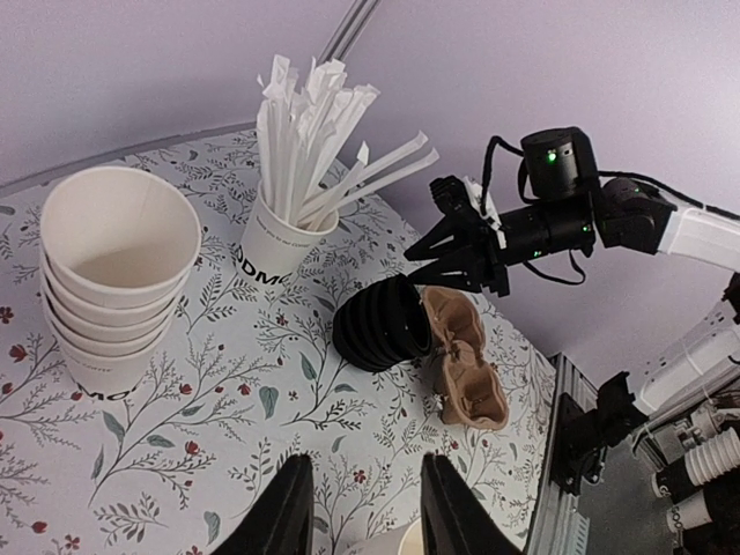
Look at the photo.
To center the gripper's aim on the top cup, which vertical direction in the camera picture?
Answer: up
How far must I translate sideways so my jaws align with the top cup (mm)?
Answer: left: 154 mm
